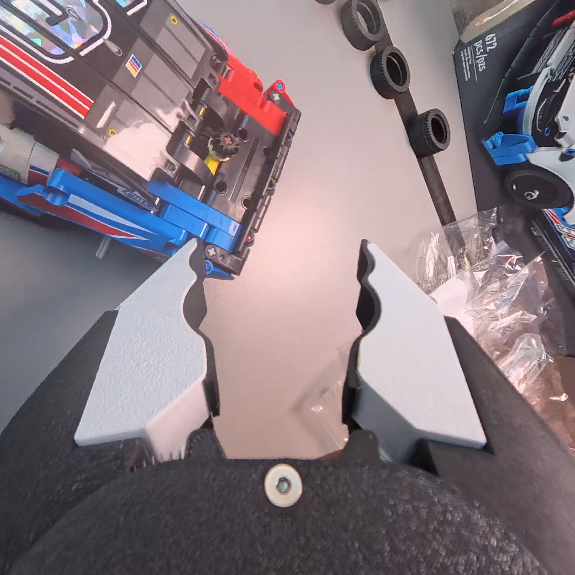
- what's the real distance point (x=518, y=267) to point (x=3, y=96)
- Roughly 16.2 inches.
- what's the real distance point (x=439, y=316) to point (x=46, y=34)
- Roughly 5.9 inches.
- what's the real distance point (x=452, y=45) to point (x=40, y=393)
- Roughly 19.7 inches.
- How far does the camera sit from point (x=452, y=45)?
- Roughly 14.2 inches.
- How much further from the camera does point (x=467, y=223) appear to be than point (x=439, y=316)?
- Roughly 9.6 inches.
- Point (x=46, y=34) nearer to the lens than point (x=40, y=393)? Reply YES or NO.
- NO.
